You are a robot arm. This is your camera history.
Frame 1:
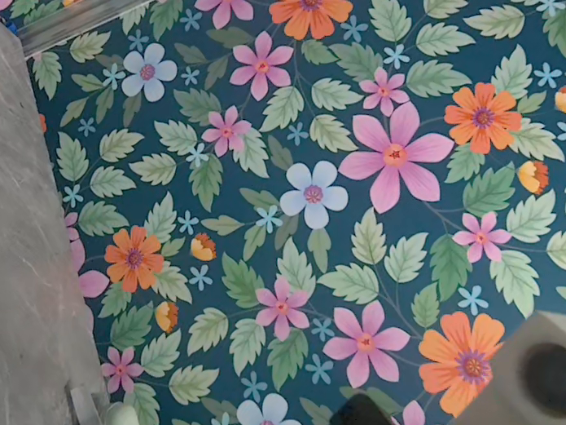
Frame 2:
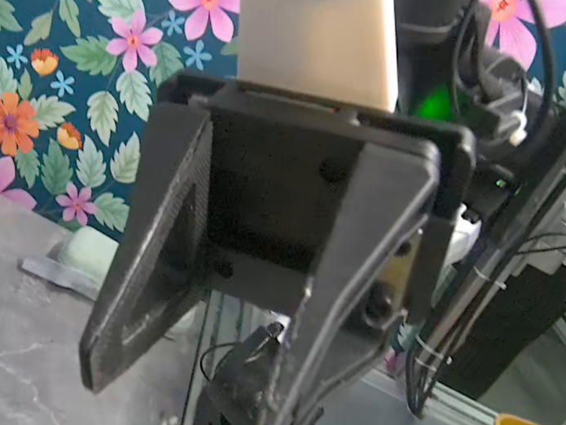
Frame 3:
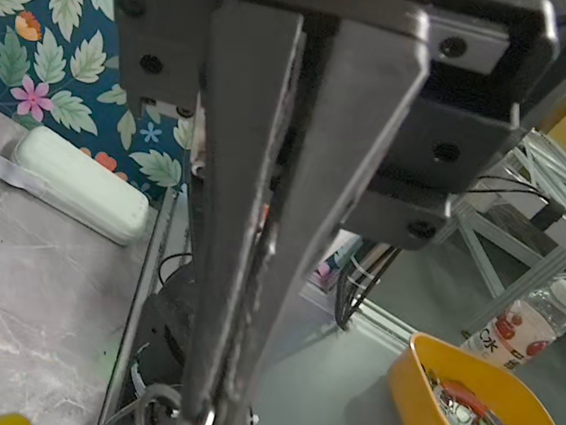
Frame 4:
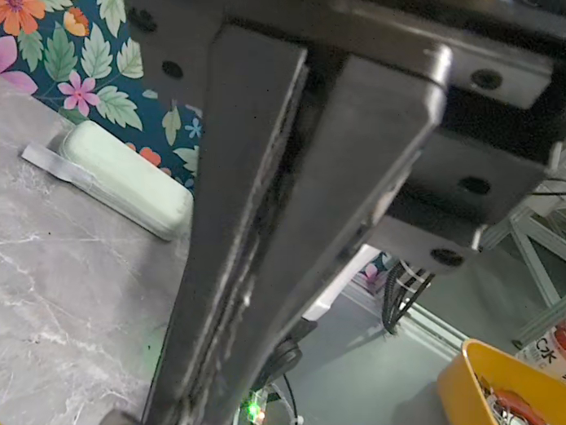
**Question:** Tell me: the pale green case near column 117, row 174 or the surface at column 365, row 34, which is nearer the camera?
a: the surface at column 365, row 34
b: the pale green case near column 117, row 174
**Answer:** a

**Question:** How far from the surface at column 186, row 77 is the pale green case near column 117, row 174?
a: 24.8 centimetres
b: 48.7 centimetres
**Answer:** b

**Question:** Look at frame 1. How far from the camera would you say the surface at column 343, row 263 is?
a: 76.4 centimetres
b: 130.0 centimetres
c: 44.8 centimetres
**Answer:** a

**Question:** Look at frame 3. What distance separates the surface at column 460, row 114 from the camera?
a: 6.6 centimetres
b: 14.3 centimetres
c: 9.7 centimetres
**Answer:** b

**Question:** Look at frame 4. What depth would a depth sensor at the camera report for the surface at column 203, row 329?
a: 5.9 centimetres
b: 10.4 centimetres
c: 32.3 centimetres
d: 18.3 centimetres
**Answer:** b

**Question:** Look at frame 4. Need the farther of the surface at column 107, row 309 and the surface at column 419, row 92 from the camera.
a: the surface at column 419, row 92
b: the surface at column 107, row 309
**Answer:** b

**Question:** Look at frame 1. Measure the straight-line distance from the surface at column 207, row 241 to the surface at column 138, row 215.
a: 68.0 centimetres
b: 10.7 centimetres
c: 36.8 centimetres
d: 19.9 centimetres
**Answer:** b

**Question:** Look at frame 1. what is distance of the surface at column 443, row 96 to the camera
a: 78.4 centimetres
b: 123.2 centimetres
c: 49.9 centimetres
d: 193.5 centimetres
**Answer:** a

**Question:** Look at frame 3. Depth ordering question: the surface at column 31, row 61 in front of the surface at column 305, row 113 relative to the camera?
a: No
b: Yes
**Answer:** a

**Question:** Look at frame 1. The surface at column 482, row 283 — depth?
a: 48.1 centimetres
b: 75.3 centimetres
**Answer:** b

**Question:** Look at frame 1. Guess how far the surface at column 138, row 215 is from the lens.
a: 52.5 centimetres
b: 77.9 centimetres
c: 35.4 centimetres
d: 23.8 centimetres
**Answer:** b

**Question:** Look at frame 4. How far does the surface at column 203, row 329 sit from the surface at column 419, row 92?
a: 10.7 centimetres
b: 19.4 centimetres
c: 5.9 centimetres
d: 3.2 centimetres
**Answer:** c

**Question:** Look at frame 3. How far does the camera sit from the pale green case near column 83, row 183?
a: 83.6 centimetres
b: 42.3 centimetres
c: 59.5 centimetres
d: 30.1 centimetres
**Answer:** c

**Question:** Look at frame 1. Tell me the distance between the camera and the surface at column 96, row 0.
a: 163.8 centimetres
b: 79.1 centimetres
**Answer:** b

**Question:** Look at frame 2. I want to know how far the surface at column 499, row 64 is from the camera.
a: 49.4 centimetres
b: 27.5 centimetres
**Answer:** b

